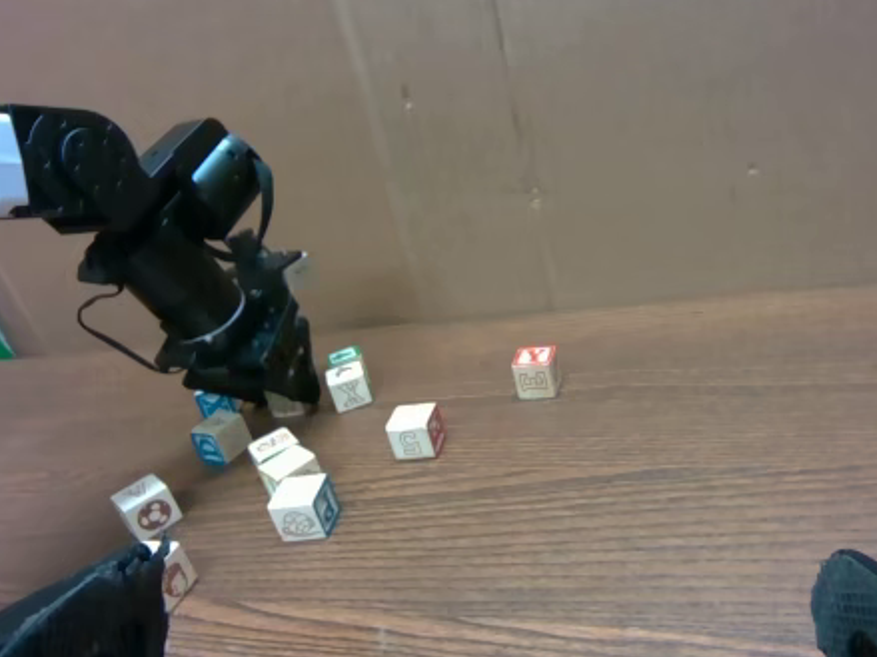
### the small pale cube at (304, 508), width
41 millimeters

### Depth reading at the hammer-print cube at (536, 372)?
496 millimeters

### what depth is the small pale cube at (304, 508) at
394 millimeters

